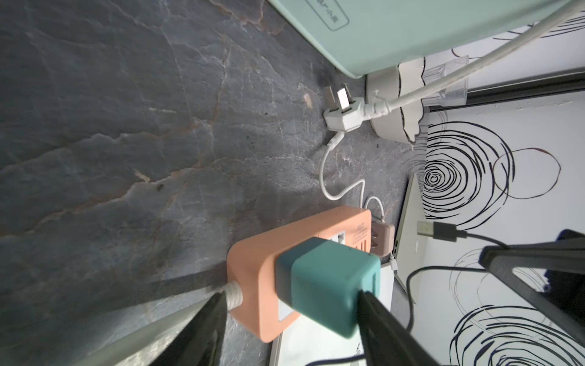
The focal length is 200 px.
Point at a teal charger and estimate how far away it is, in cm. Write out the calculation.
Position in the image: (324, 271)
Edges: (281, 253), (357, 295)
Size in pixels = √((357 − 281)² + (295 − 253)²) = 87 px
Physical size ≈ 4.3 cm
Distance from the camera = focal length × physical size / size in pixels = 200 × 4.3 / 87 = 9.9 cm
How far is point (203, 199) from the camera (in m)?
0.115
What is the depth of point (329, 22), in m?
0.131
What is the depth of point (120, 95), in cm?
8.6
